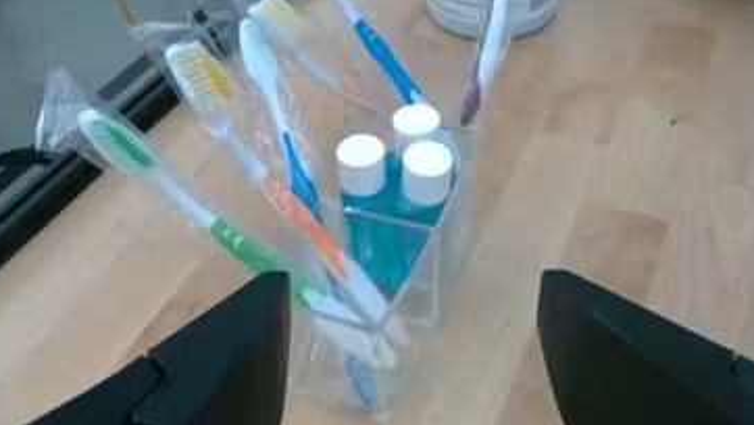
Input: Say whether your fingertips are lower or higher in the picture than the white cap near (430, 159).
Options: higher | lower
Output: lower
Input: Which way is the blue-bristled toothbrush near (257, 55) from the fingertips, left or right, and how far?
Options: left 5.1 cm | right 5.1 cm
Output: left 5.1 cm
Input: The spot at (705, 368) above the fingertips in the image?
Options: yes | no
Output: no
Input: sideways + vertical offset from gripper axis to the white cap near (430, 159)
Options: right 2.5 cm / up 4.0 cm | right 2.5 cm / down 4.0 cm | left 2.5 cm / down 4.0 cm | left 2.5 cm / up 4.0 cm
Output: right 2.5 cm / down 4.0 cm
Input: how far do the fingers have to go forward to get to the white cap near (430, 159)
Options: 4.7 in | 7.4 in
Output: 7.4 in
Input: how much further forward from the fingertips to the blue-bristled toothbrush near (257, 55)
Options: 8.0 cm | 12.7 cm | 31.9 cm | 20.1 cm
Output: 20.1 cm
